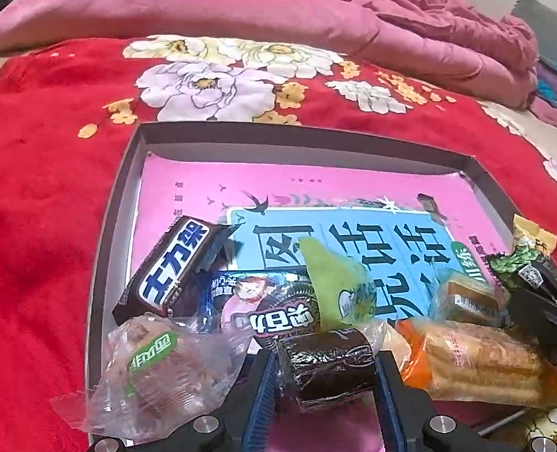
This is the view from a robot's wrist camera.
| camera-to-spot at pixel (115, 433) distance | 9.0 cm |
| depth at the spot at pixel (70, 242) | 16.9 cm |
| camera range to the spot at pixel (307, 355) | 10.1 cm |
